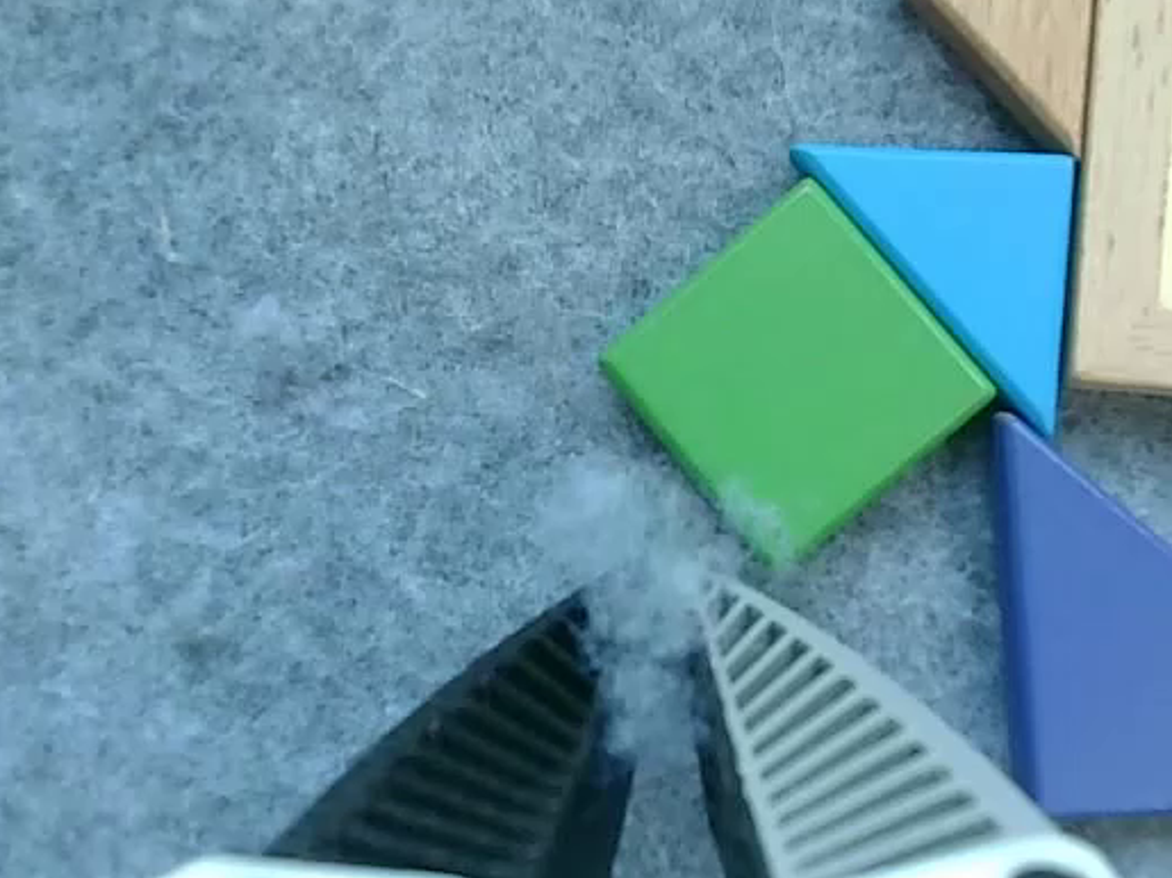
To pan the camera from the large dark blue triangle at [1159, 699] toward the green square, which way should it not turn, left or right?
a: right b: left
a
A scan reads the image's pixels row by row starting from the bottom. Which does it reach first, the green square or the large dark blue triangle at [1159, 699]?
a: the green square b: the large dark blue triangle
b
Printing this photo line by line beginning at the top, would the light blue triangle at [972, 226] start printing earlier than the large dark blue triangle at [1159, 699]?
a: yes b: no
a
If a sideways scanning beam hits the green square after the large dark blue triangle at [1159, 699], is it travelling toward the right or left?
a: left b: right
a
